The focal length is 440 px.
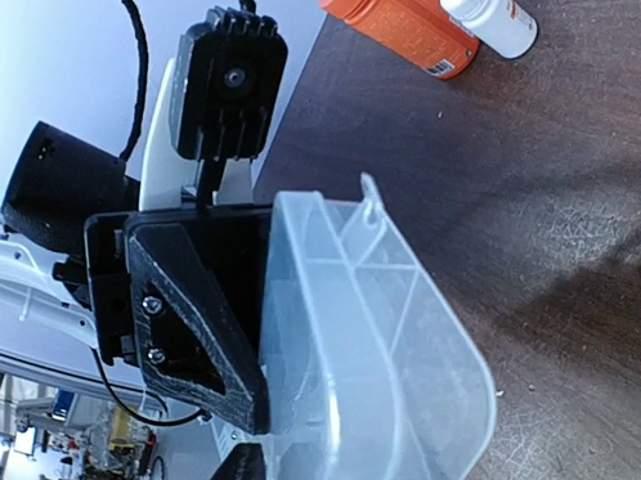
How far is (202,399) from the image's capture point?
0.131 meters

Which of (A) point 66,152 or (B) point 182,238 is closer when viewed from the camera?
(B) point 182,238

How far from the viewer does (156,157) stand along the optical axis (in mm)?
162

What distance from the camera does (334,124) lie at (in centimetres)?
45.3

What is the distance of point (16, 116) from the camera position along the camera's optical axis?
1.727 ft

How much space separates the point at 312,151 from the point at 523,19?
297 mm

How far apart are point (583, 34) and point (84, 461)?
177.32 inches

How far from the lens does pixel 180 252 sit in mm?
138

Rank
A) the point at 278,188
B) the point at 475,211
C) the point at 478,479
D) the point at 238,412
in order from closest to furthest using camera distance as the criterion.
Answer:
the point at 238,412 < the point at 478,479 < the point at 475,211 < the point at 278,188

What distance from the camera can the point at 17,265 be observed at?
0.868 feet

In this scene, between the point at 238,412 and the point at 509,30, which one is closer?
the point at 238,412

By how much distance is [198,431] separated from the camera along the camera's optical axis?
550 millimetres

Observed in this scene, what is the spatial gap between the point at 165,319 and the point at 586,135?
0.679 feet

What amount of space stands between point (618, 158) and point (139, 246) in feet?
0.669

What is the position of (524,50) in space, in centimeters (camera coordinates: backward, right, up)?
(-23.4, 12.7, 11.7)

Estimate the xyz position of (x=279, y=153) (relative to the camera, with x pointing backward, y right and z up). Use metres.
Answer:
(-0.575, -0.054, 0.115)

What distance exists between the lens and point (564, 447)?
0.500ft

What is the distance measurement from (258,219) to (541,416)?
0.495 ft

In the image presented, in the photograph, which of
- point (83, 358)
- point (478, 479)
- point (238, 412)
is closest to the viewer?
point (238, 412)

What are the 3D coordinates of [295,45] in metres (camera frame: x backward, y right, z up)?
(-0.648, -0.040, 0.309)

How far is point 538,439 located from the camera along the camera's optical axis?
0.540ft

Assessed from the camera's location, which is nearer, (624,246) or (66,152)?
(624,246)

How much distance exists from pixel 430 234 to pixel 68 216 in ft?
0.700
